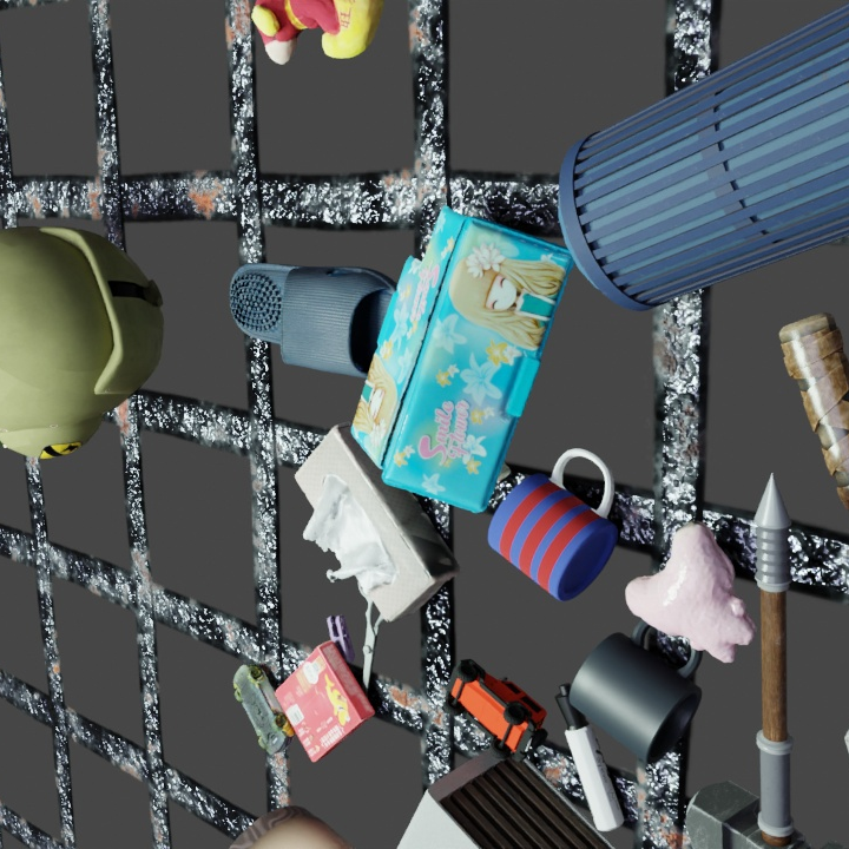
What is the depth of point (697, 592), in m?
0.787
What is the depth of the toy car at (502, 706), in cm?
97.2
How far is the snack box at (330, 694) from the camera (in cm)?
114.6
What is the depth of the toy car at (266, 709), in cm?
121.8
